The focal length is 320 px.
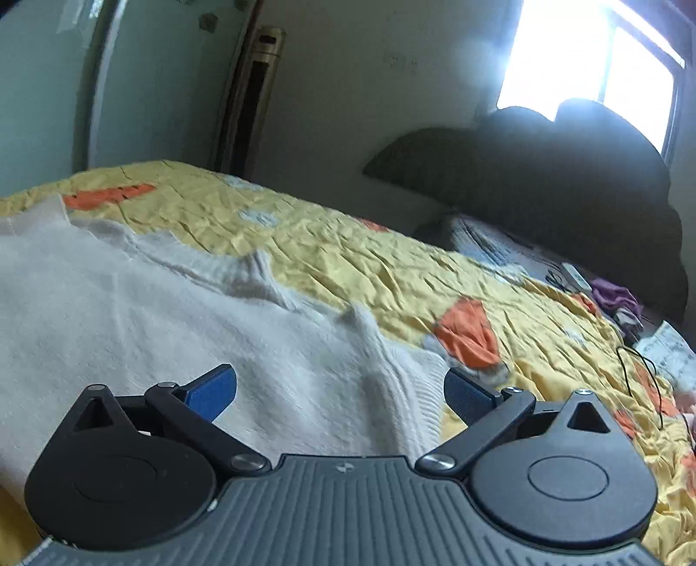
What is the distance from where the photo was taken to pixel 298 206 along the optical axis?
631 mm

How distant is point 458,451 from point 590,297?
3.710 feet

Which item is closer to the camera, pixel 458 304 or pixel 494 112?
pixel 458 304

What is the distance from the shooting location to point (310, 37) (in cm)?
112.7

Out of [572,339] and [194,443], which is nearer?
[194,443]

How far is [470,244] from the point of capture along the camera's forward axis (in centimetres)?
90.3

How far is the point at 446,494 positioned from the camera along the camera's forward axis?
47mm

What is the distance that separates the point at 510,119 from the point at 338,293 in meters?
1.258

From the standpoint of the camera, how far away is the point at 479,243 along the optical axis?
914 millimetres

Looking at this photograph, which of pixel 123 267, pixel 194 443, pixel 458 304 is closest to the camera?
pixel 194 443

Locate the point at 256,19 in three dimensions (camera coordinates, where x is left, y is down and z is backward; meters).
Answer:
(0.416, -1.313, -1.110)

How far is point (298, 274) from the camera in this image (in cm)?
38.0

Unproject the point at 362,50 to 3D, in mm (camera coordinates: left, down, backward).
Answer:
(-86, -1053, -1128)

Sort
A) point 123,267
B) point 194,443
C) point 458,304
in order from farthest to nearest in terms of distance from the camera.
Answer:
1. point 458,304
2. point 123,267
3. point 194,443

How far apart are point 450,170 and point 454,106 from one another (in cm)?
29.6

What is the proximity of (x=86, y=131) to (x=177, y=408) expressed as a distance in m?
1.088

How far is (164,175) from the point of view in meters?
0.587

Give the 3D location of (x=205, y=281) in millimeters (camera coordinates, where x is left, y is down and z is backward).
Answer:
(136, -11, -302)

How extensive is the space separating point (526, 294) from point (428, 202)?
867 millimetres

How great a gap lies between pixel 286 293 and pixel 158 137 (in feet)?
3.728

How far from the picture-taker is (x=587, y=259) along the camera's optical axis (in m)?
1.247

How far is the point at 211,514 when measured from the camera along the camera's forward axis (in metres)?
0.041
